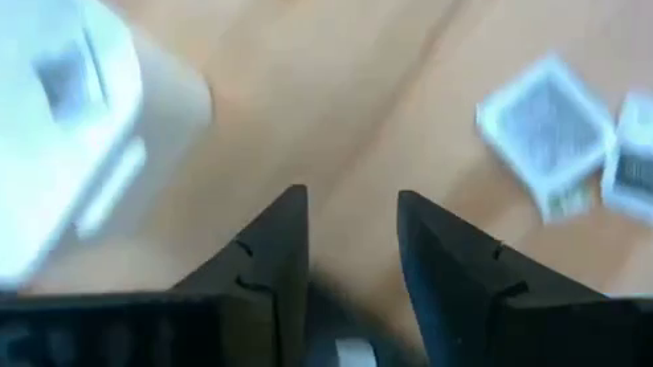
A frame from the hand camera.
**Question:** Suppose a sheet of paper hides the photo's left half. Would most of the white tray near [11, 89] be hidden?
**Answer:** Yes.

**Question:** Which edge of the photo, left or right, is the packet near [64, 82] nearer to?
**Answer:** Left.

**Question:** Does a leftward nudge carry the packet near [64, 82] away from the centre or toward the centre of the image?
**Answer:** Away from the centre.

